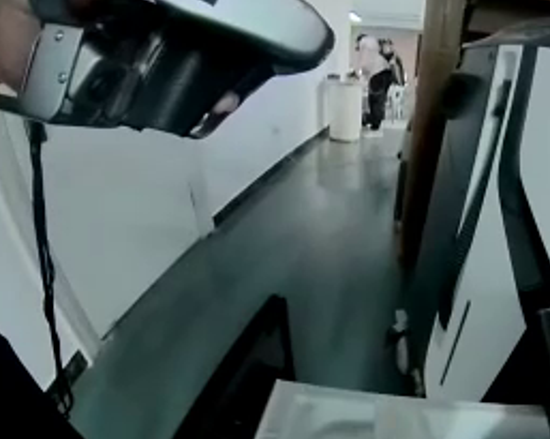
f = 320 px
Please report the distance between the lens and point [330, 395].
[A] 1.126 m
[B] 0.162 m
[C] 0.590 m
[D] 0.309 m
Answer: B
distance camera point [418, 303]
[A] 0.459 m
[B] 0.788 m
Answer: B
Looking at this photo, what's the depth of point [450, 163]?
[A] 0.090 m
[B] 0.171 m
[C] 0.325 m
[D] 0.619 m
Answer: D
Which is the more faraway one, the drawer seen at [409, 433] or point [264, 260]?
[A] point [264, 260]
[B] the drawer seen at [409, 433]
Answer: A
What's farther from the viewpoint: point [491, 112] or point [358, 397]?
[A] point [358, 397]
[B] point [491, 112]
Answer: B
I'm wondering how far point [264, 260] is from the drawer seen at [409, 433].
[A] 1.682 m
[B] 2.721 m
Answer: A
How far away does point [315, 195] sit from the point where this was shot?
[A] 0.913 m
[B] 2.519 m
[C] 1.517 m
Answer: B
What's the spatial distance between point [450, 163] and point [418, 303]?
[A] 0.192 m
[B] 0.390 m
[C] 0.094 m
Answer: B
